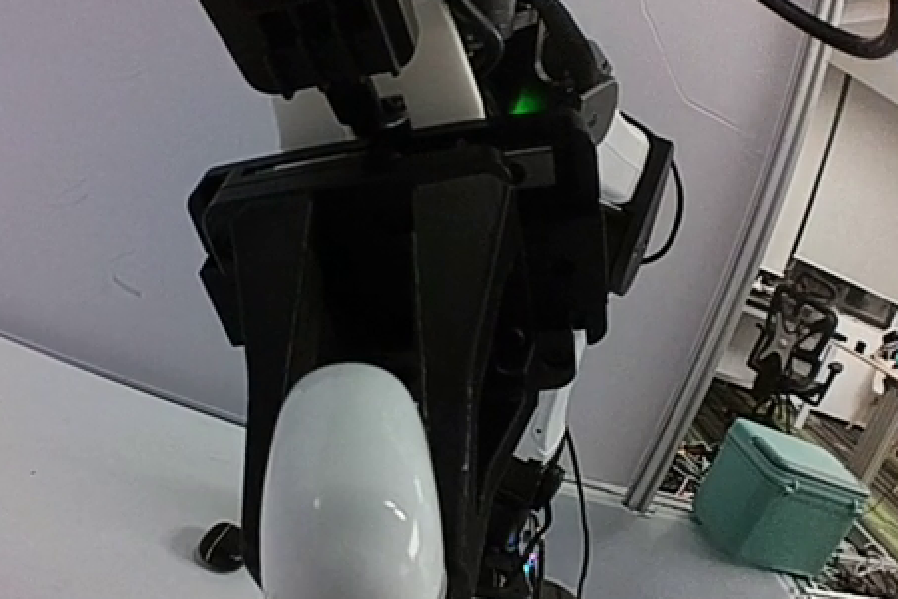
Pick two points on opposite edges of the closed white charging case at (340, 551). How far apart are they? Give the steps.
Real size: about 2.2 cm
Opposite edges: (260, 551), (444, 551)
Apparent size = 444 - 260 = 184 px
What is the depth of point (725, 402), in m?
4.043
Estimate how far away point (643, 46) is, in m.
0.735
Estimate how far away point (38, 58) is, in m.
0.763
